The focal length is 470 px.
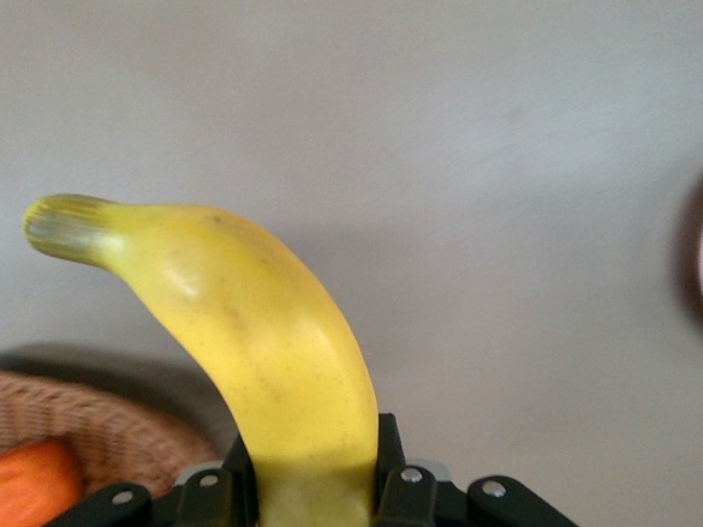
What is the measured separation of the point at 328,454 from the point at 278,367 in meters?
0.027

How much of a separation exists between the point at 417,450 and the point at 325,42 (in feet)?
1.101

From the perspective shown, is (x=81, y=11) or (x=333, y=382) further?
(x=81, y=11)

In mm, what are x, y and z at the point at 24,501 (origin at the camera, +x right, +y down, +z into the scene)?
(-247, 180, 345)

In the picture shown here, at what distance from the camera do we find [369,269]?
14.62 inches

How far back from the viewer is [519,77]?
343 mm

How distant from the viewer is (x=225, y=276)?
0.362 feet

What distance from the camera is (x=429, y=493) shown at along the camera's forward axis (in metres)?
0.108

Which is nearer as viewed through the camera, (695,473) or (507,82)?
(507,82)

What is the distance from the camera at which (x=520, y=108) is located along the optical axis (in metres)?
0.345

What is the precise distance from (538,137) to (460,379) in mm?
198

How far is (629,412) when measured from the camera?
0.369 meters

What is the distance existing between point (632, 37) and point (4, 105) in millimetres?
490

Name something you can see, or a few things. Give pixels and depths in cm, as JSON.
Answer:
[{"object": "banana", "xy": [252, 328], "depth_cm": 11.0}]

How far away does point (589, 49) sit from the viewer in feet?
1.102

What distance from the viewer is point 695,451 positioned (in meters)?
0.368

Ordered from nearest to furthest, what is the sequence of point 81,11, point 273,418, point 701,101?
point 273,418 < point 701,101 < point 81,11

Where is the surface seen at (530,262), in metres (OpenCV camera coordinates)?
(0.139, -0.001, 0.360)
